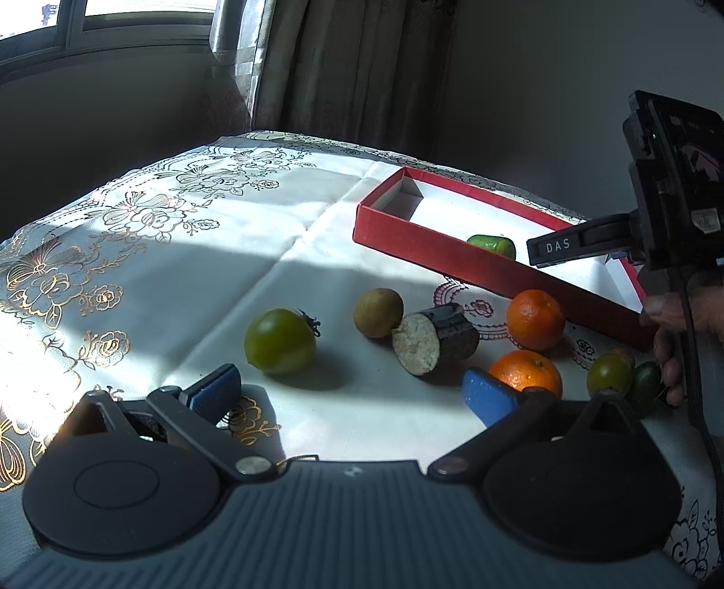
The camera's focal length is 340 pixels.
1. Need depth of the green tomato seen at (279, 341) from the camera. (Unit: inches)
about 5.9 inches
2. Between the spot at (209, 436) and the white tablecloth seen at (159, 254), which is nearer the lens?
the spot at (209, 436)
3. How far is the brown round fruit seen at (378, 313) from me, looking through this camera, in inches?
about 7.3 inches
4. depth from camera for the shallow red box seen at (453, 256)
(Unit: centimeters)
about 26.0 centimeters
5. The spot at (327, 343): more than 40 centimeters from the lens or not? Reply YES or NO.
NO
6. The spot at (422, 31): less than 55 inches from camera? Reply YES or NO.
YES
